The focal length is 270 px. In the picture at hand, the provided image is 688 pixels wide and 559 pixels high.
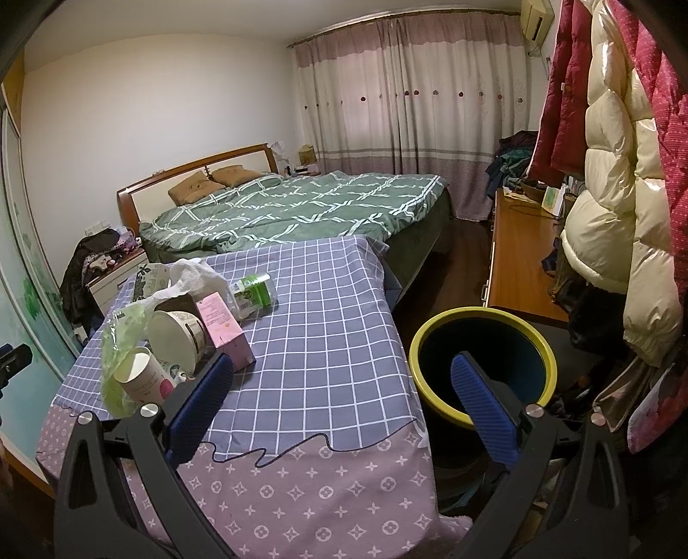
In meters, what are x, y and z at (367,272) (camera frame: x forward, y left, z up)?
(0.447, -0.045, 0.014)

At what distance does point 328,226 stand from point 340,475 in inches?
42.47

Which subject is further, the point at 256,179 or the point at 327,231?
the point at 256,179

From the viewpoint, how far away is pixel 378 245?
1.933 feet

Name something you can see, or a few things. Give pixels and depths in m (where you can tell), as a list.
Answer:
- round paper tub (179, 336): 0.277 m
- yellow-rimmed bin (482, 361)
- paper cup (144, 379): 0.196 m
- wooden desk (520, 266): 0.750 m
- small green-labelled bottle (252, 290): 0.390 m

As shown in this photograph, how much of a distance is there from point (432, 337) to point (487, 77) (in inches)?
116.40

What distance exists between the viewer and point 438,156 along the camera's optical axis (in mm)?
2568

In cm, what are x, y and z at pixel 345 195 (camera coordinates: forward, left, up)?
(168.5, -2.9, 56.4)

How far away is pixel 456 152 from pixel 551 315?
2525mm

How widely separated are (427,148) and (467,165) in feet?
1.627

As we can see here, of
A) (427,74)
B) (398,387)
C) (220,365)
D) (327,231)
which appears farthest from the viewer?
(427,74)

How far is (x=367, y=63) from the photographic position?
7.736 ft

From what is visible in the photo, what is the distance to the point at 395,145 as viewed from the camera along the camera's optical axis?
9.091 ft

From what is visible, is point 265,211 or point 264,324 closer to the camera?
point 264,324

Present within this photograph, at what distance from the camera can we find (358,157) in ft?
10.078

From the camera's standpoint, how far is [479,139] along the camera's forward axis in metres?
2.229

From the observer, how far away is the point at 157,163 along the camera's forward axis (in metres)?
1.892

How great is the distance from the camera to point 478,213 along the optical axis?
8.491 feet
